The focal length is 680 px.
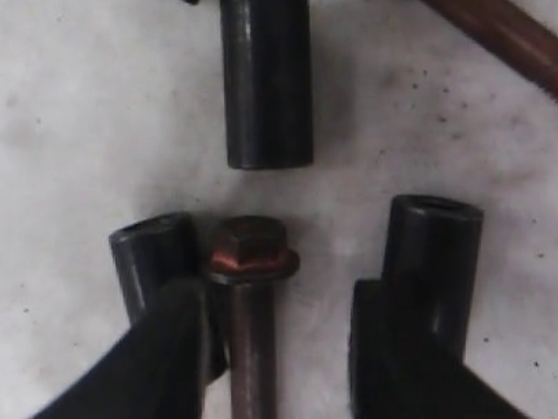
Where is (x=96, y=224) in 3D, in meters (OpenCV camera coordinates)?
(-0.041, 0.003, 0.155)

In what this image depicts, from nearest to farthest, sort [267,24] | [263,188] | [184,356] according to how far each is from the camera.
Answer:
[184,356]
[267,24]
[263,188]

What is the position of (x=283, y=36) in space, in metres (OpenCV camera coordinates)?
(0.001, -0.033, 0.126)

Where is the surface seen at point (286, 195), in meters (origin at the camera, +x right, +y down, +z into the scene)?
(0.002, -0.003, 0.147)

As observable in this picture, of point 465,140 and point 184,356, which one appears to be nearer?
point 184,356

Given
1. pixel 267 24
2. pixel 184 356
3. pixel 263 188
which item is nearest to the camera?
pixel 184 356

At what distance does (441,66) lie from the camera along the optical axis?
13.7 centimetres

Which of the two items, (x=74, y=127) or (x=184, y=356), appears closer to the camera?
(x=184, y=356)

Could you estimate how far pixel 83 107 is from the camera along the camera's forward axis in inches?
5.91

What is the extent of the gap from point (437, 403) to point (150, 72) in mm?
95

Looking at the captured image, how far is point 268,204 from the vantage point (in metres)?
0.148

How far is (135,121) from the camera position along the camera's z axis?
5.86 inches

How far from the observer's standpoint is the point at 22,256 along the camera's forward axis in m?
0.159

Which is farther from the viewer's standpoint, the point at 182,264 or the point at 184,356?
the point at 182,264

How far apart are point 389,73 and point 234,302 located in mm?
57

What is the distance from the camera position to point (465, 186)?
0.464ft

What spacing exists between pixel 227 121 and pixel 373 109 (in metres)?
0.031

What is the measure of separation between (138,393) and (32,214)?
0.088 meters

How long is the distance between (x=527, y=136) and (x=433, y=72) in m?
0.023

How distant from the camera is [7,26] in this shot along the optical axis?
149 millimetres

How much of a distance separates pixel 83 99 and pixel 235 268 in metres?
0.052

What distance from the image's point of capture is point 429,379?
0.087 meters

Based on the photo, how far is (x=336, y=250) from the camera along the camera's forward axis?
148 millimetres
